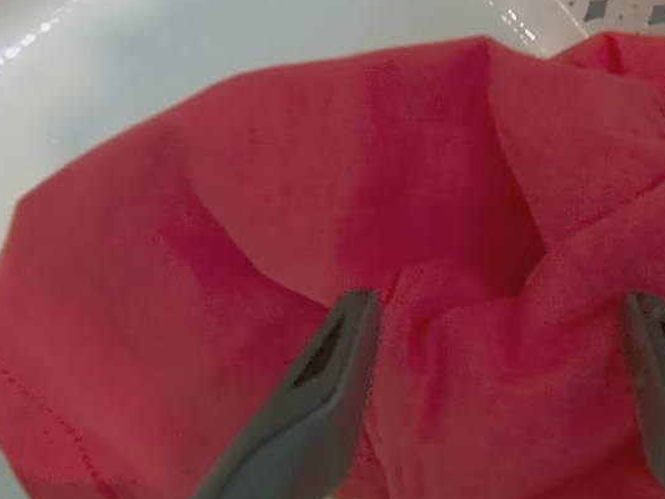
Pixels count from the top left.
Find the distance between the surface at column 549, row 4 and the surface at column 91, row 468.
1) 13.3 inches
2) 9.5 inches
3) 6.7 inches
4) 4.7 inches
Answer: 3
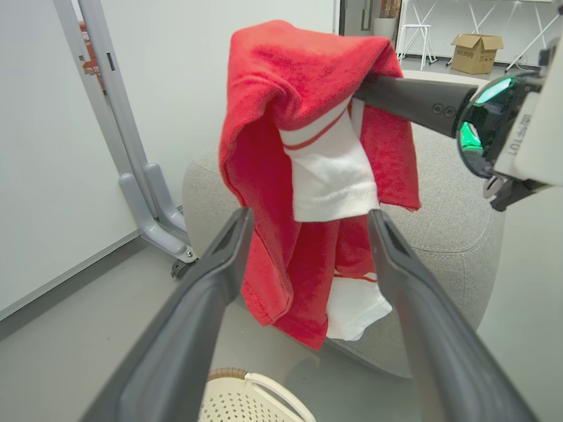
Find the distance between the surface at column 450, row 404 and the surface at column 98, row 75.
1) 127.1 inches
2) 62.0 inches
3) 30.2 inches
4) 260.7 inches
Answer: 3
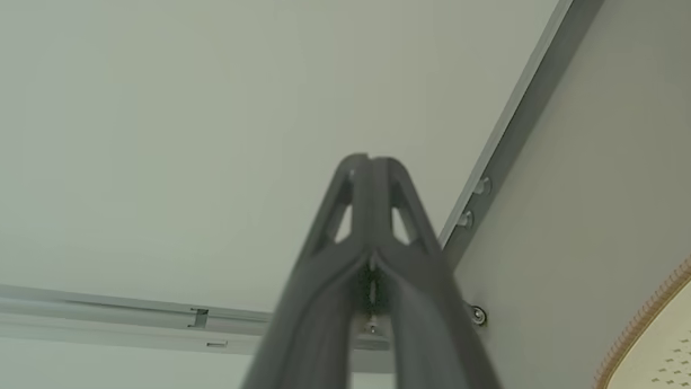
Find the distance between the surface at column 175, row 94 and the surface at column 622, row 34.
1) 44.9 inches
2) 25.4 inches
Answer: 2
